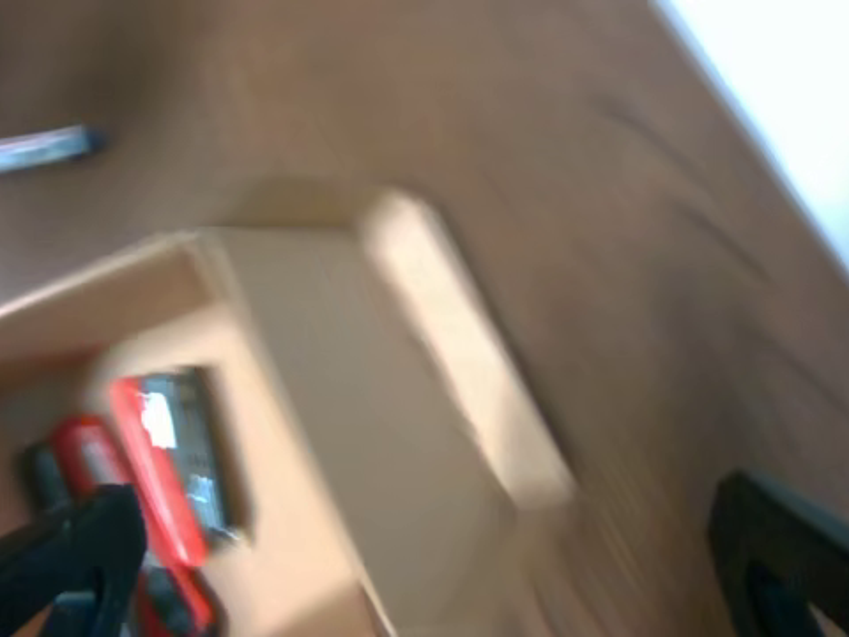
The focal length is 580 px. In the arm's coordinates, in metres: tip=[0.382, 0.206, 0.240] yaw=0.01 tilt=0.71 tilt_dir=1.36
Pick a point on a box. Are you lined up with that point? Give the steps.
Box: at (391, 452)
Where the gripper would land if lowered straight down: (345, 490)
Error right in the picture ≈ 0.025 m
Error up in the picture ≈ 0.018 m
Picture right, in the arm's axes = (cos(yaw), sin(yaw)) = (cos(0.01), sin(0.01)) = (1.000, 0.010)
Picture up, in the arm's axes = (-sin(yaw), cos(yaw)) = (-0.010, 1.000)
Move = error right · picture right + error up · picture up = 0.025 · (1.000, 0.010) + 0.018 · (-0.010, 1.000) = (0.025, 0.018) m
Target = tip + move = (0.382, 0.206) + (0.025, 0.018) = (0.407, 0.224) m
Distance to move = √(0.025² + 0.018²) = 0.031 m
Lined up (within 0.02 m)? 0.031 ≥ 0.02, so no
